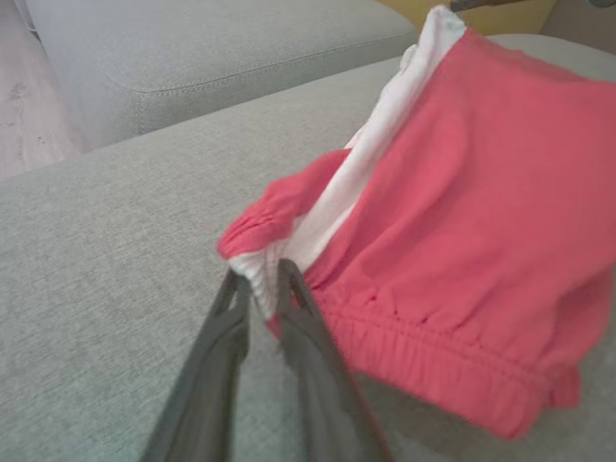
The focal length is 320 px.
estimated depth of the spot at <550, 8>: 0.71 m
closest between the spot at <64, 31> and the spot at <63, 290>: the spot at <63, 290>
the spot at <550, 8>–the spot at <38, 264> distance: 0.97 m
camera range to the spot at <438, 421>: 0.12 m
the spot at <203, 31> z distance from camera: 0.42 m
